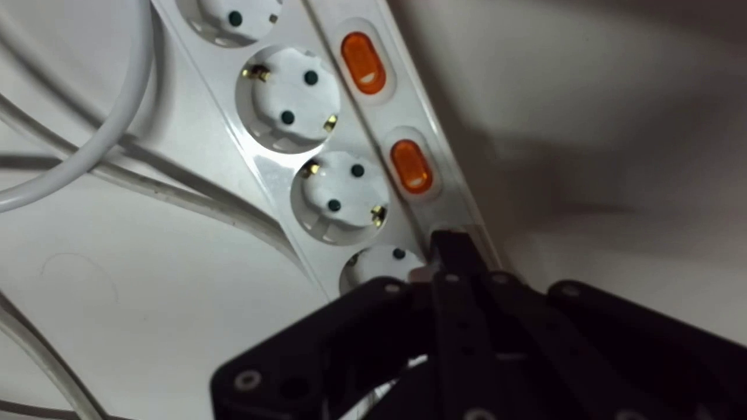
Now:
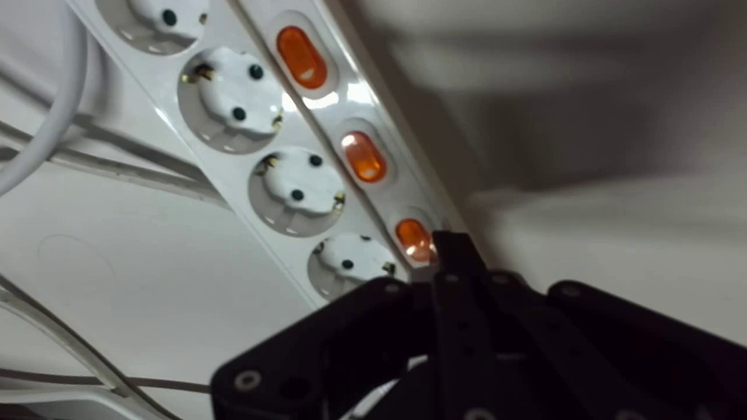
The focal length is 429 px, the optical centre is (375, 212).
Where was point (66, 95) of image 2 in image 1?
[122, 111]
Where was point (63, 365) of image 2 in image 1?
[41, 395]
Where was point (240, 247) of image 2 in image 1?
[259, 282]
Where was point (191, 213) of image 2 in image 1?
[216, 241]
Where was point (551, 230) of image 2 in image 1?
hidden
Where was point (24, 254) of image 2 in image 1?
[30, 267]
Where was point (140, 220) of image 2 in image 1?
[161, 243]
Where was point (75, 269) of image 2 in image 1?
[79, 289]
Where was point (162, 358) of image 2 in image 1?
[151, 395]
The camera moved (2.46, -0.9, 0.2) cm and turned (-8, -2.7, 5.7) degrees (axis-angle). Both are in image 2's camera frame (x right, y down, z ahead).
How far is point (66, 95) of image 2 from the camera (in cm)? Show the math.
Same point in image 1: (122, 111)
Lens distortion: small
Corrected for the turn = (122, 111) rotated by (8, 2.7, -5.7) degrees = (128, 75)
Parallax in x = 128 - 66 = 62 px
Pixels from centre = 128 - 375 = -247 px
Depth = (focal length * move right - pixels from centre * move ahead) / parallax = (429 * 2.46 - (-247) * 0.2) / 62 = (1055.34 - (-49.4)) / 62 = 1104.74 / 62 = 17.8 cm
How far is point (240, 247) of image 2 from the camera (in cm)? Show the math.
Same point in image 1: (259, 282)
Lens distortion: small
Corrected for the turn = (259, 282) rotated by (8, 2.7, -5.7) degrees = (286, 231)
Parallax in x = 286 - 240 = 46 px
Pixels from centre = 286 - 375 = -89 px
Depth = (focal length * move right - pixels from centre * move ahead) / parallax = (429 * 2.46 - (-89) * 0.2) / 46 = (1055.34 - (-17.8)) / 46 = 1073.14 / 46 = 23.3 cm
